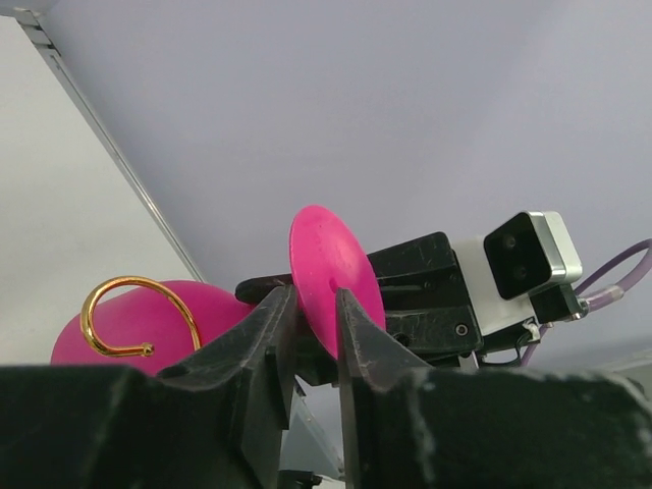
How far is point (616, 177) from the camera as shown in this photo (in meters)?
0.622

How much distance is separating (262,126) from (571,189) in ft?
1.669

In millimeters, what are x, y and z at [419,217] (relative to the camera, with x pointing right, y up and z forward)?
(152, 53, 682)

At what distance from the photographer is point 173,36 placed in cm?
61.1

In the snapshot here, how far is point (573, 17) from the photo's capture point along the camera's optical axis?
1.765 ft

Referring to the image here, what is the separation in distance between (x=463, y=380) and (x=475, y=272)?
213 mm

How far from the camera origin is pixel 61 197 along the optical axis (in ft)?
1.722

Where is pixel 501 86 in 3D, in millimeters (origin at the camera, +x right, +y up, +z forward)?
(253, 240, 584)

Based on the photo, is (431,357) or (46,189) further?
(46,189)

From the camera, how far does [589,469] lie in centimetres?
2.9

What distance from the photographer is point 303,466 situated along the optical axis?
75.4cm

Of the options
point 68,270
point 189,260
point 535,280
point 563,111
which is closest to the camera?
point 535,280

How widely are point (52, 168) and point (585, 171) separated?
78.0 centimetres

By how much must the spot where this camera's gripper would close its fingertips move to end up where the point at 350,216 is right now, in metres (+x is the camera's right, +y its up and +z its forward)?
(0.040, 0.071, 0.543)

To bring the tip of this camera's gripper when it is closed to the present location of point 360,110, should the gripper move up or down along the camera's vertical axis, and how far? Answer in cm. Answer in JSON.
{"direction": "up", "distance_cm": 23.0}

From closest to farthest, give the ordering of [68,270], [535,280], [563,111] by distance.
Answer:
[535,280], [68,270], [563,111]

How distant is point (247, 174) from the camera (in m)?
0.683

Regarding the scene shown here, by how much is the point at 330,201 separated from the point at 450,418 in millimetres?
660

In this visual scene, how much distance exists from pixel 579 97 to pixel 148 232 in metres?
0.691

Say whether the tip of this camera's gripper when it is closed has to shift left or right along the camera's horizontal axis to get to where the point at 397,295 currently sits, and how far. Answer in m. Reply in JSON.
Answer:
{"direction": "right", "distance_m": 0.042}

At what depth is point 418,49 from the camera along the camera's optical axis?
1.882 ft

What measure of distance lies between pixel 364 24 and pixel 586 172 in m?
0.412

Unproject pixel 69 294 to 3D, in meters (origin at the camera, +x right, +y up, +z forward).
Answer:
(-0.321, -0.057, 0.486)

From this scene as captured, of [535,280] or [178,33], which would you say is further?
[178,33]

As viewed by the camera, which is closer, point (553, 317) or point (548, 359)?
point (553, 317)

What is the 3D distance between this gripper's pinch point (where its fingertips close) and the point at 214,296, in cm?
7.4

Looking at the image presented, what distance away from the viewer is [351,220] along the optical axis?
69.5 cm
